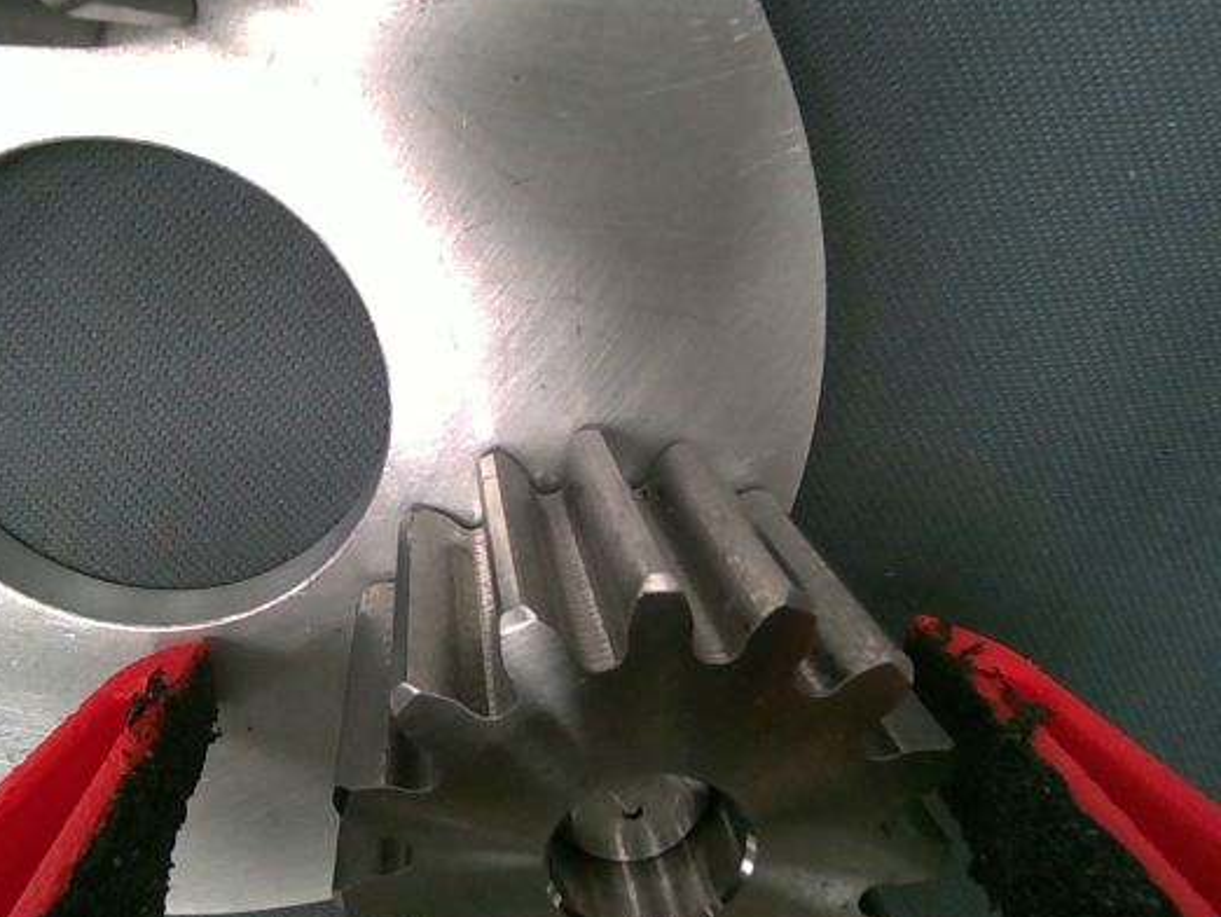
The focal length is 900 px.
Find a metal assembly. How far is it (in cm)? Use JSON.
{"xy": [642, 754], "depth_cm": 7.1}
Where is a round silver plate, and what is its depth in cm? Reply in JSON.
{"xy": [506, 83], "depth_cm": 7.8}
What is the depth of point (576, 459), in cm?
9.0
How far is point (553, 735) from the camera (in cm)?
7.0
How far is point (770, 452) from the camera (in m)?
0.10
